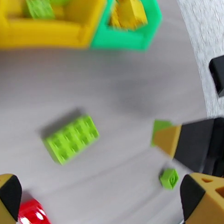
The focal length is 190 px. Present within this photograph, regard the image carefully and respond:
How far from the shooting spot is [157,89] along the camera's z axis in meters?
0.382

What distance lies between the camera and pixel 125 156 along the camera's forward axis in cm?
30.3

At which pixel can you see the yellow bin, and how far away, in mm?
(38, 35), 178 mm

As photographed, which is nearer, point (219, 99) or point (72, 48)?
point (72, 48)

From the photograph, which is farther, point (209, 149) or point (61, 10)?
point (61, 10)

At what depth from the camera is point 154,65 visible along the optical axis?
0.386 metres

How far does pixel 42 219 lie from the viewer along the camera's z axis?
0.580ft

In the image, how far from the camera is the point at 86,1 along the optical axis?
204 millimetres

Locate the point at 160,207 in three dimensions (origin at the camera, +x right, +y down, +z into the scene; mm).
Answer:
(106, 202, 359)

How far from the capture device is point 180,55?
1.567 feet

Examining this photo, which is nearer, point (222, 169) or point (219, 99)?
point (222, 169)

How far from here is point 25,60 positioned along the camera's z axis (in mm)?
207

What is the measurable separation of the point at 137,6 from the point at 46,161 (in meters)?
0.254

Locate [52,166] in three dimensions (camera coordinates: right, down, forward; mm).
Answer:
(-69, 67, 218)

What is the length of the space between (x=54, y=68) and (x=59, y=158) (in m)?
0.112

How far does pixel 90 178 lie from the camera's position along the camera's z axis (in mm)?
252

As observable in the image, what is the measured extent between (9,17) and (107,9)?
0.120 metres

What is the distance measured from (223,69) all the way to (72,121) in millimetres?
197
